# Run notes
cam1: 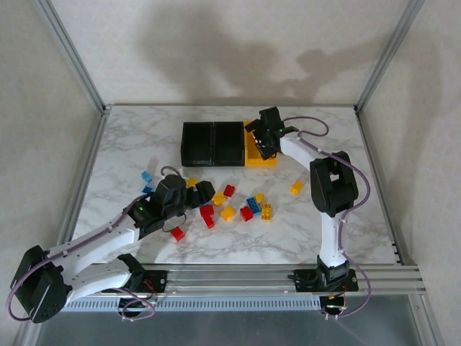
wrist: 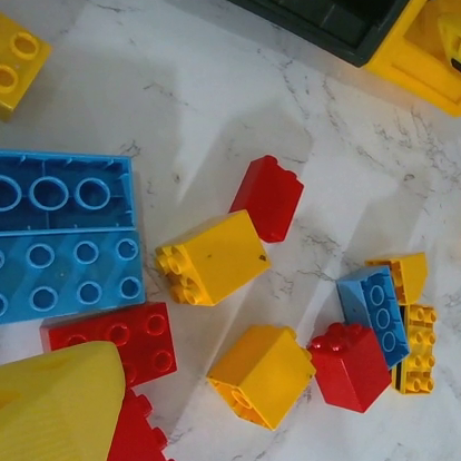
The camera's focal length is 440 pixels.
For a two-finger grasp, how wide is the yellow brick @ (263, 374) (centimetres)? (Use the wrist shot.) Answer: 5.0cm.
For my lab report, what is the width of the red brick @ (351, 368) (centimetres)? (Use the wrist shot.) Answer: 4.3cm.
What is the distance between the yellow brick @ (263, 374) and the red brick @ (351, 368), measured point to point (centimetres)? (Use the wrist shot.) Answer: 6.1cm.
